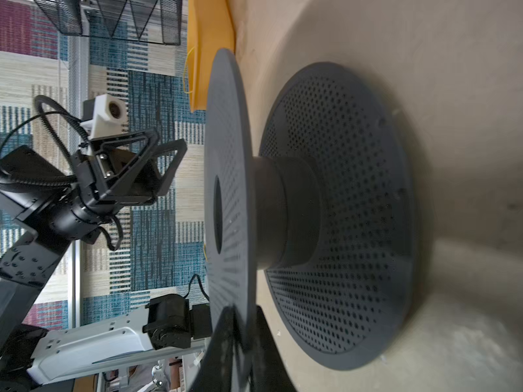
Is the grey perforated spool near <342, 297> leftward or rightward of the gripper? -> It's right for the grey perforated spool near <342, 297>.
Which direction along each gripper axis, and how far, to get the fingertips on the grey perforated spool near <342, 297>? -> In the end effector's own frame, reaching the grey perforated spool near <342, 297> takes a move of 60 millimetres to the right, 21 millimetres down and 27 millimetres forward.
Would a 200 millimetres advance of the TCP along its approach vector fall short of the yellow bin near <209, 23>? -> Yep.
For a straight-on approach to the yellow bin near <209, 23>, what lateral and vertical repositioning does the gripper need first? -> Shift 45 millimetres to the left and 153 millimetres up.
